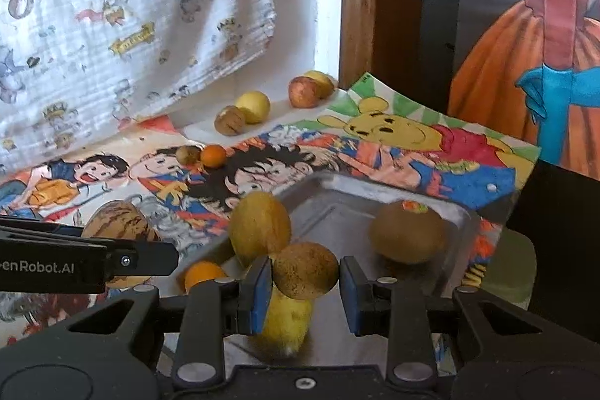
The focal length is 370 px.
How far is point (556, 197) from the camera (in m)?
0.725
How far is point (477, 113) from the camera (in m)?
0.798
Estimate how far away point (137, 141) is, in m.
0.514
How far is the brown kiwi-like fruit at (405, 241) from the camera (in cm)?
30.7
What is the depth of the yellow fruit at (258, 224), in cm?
30.2
